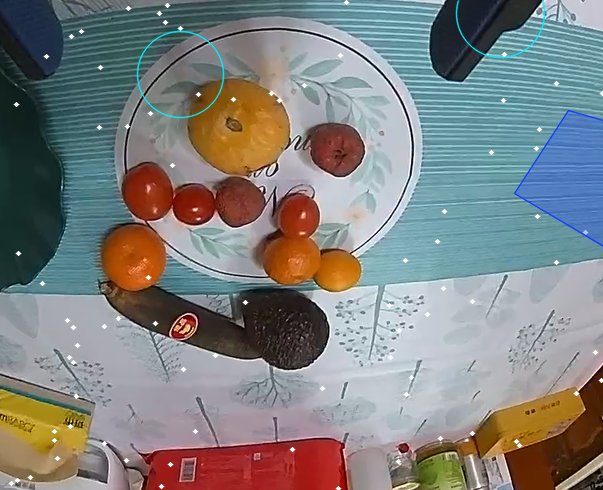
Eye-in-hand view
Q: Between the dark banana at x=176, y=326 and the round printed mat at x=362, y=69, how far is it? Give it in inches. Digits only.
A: 9.1
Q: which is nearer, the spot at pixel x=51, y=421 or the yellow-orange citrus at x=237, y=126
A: yellow-orange citrus at x=237, y=126
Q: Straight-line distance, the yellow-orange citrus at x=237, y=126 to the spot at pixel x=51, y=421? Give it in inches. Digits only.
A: 17.1
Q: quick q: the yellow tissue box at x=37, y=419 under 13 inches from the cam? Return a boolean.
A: false
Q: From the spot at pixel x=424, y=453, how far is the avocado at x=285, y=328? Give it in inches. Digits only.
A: 19.6
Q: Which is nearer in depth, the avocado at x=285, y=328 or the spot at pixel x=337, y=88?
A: spot at pixel x=337, y=88
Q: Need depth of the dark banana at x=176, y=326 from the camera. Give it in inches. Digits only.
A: 13.0
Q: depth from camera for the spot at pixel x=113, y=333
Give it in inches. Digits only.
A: 15.1
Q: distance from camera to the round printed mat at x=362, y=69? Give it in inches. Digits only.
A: 9.5
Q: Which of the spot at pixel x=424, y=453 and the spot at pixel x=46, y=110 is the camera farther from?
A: spot at pixel x=424, y=453
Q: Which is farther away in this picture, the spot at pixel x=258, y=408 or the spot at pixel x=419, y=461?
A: spot at pixel x=419, y=461
